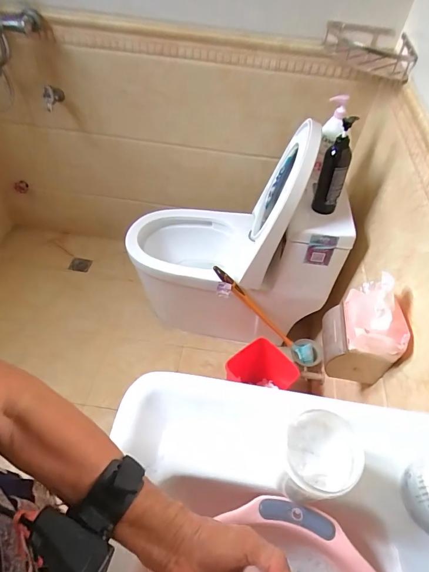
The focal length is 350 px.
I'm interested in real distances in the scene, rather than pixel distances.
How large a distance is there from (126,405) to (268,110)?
3.084ft

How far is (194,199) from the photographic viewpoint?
53.51 inches

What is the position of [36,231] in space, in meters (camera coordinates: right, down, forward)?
(-0.806, -0.246, 1.580)

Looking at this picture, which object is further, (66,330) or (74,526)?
(66,330)

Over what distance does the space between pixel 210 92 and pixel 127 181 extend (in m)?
0.47

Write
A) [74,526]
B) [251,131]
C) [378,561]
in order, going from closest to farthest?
[74,526] < [378,561] < [251,131]

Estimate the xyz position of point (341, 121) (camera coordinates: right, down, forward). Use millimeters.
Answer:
(311, -403, 858)

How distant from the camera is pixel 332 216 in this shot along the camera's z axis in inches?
37.07

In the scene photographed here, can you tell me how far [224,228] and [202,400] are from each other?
882 mm

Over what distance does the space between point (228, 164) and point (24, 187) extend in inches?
35.27

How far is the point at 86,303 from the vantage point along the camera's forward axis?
1.51m

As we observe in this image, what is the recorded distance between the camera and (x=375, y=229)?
944 mm

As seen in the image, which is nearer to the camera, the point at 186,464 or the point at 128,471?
the point at 128,471

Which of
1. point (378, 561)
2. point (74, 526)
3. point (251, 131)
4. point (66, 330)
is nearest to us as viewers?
point (74, 526)

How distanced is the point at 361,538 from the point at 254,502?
0.450 feet

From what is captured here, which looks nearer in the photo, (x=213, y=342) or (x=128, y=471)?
(x=128, y=471)

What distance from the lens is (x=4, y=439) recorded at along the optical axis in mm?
313

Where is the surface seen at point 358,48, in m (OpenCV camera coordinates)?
(0.356, -0.589, 0.866)

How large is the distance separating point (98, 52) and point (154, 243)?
60.8 centimetres

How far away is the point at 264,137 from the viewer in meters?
1.12

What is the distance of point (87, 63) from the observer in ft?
3.43

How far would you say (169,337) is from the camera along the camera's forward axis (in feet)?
4.60

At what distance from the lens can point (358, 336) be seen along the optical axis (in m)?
0.68
